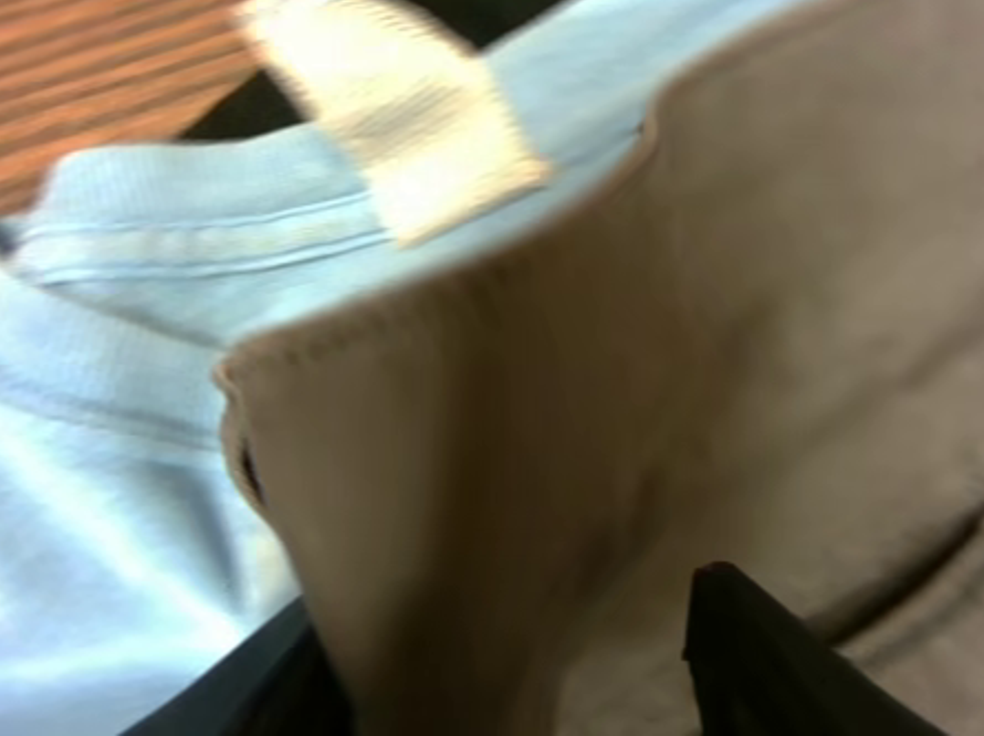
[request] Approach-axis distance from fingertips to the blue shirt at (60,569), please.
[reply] 14mm.
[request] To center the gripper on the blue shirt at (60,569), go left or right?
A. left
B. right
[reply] A. left
